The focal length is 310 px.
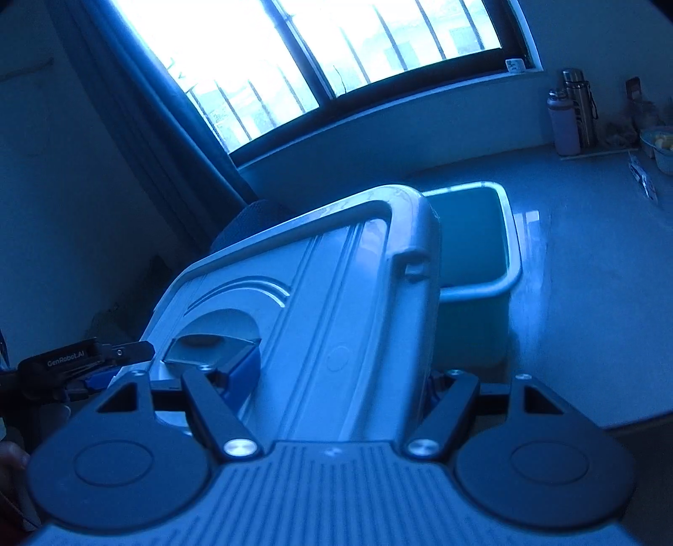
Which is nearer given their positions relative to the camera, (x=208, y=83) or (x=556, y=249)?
(x=556, y=249)

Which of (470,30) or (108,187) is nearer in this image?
(470,30)

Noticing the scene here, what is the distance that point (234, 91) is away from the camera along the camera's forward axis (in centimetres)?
109.6

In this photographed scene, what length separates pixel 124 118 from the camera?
0.901m

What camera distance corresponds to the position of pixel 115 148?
50.26 inches

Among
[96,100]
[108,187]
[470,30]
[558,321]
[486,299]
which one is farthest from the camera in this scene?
[108,187]

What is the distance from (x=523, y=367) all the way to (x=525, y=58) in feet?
2.953

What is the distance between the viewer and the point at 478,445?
0.052 meters

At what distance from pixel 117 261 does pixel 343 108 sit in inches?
52.03

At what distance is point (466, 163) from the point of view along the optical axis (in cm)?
85.3

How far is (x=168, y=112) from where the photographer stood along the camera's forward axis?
892mm

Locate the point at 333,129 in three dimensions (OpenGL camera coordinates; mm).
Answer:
(-5, 507, -955)

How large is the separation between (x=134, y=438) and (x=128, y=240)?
1.753m

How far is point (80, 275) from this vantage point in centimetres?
115.7

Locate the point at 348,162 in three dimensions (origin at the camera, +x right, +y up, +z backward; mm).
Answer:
(44, 412, -1022)

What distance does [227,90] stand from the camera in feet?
3.605

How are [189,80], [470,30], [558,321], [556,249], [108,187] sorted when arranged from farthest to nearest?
1. [108,187]
2. [189,80]
3. [470,30]
4. [556,249]
5. [558,321]

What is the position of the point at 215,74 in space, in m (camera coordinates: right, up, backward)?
(-0.516, 0.894, -1.053)

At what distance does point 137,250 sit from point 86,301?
40.9 centimetres

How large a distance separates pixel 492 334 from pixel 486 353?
42 millimetres

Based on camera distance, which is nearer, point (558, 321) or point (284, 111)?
point (558, 321)

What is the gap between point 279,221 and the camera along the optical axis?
3.590ft

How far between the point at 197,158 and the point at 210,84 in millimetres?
421
